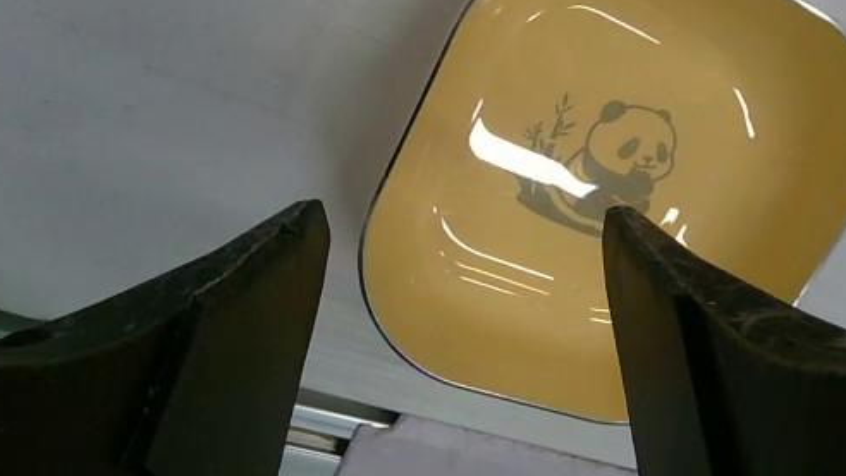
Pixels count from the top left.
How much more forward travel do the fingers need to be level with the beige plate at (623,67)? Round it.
3 in

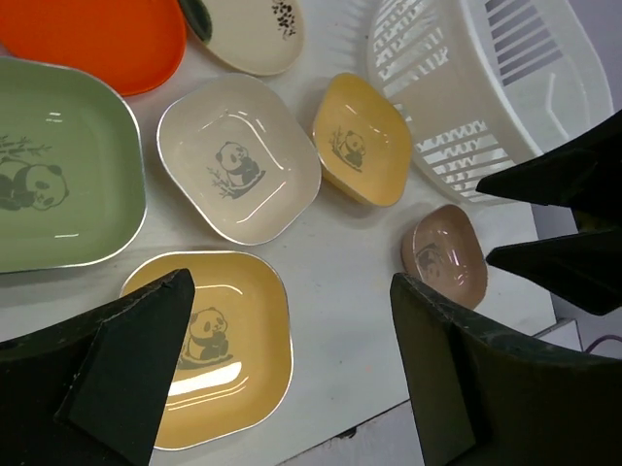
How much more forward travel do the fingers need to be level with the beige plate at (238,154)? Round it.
9 in

